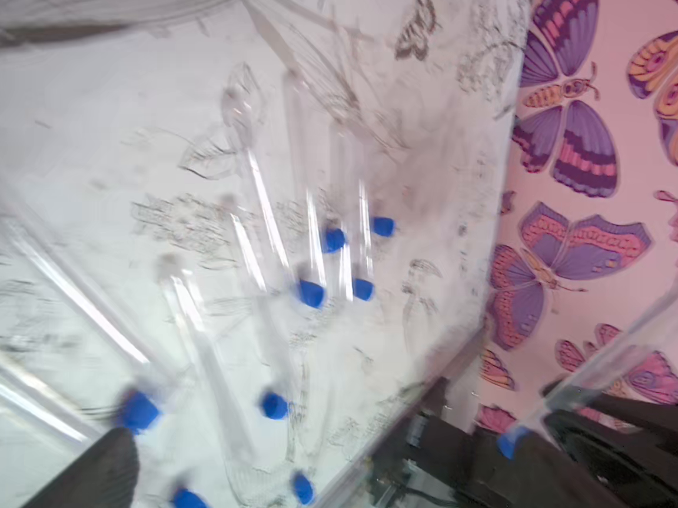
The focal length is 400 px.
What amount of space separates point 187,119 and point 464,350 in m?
0.611

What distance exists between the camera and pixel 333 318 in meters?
0.339

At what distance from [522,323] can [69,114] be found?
2.442 feet

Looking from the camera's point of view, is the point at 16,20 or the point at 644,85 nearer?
the point at 16,20

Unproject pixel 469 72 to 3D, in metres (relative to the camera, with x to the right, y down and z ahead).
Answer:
(0.152, -0.201, 0.459)

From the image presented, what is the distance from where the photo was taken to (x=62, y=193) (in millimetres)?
156

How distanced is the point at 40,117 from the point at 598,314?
0.749 metres

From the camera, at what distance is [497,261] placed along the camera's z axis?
0.736 m

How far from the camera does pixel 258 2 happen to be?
0.684ft

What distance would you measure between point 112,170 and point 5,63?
0.166 ft

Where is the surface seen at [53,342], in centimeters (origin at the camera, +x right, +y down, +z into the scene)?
(-12.2, 3.5, 16.7)

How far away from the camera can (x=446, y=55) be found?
40.1cm

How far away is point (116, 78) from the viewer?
162 mm

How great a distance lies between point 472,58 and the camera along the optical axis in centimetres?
45.8

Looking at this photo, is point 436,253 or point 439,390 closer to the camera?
point 436,253

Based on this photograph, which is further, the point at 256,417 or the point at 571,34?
the point at 571,34

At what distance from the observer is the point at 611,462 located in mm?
239

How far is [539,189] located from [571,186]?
0.153 ft

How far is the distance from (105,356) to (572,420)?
25.0 centimetres

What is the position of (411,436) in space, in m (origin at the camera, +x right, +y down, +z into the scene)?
(0.089, 0.215, 0.519)

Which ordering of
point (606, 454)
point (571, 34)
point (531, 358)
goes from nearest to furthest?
1. point (606, 454)
2. point (571, 34)
3. point (531, 358)

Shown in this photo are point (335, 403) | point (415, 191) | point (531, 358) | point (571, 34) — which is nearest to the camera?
point (335, 403)

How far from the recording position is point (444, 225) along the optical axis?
1.632ft
